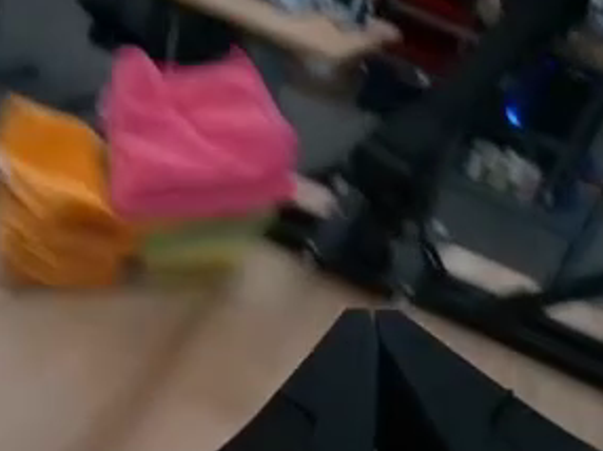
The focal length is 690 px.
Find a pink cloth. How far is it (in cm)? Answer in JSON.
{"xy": [195, 123], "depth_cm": 62.8}
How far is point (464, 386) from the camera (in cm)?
7.8
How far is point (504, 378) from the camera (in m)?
0.661
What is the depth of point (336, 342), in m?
0.090
